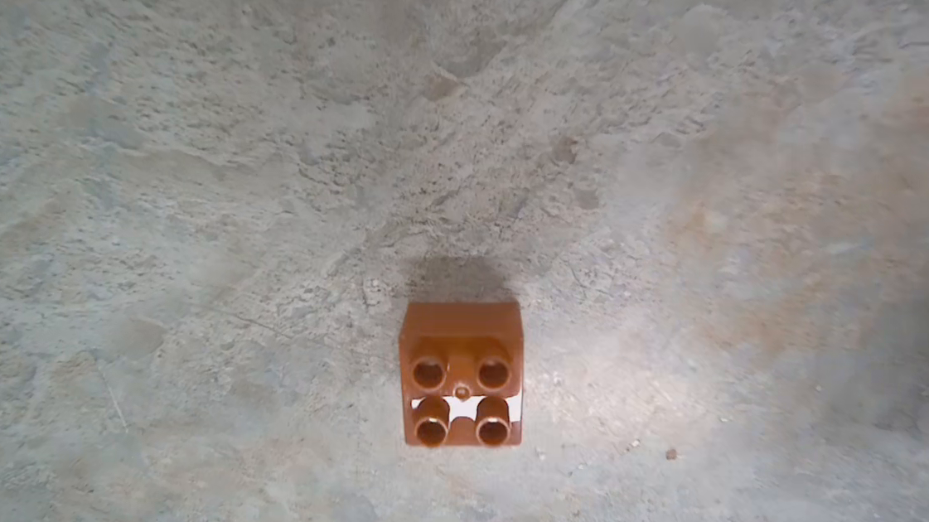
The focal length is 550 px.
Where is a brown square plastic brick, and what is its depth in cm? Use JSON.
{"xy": [460, 344], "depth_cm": 13.8}
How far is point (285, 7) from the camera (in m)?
0.124
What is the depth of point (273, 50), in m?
0.128
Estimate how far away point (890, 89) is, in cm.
13.1
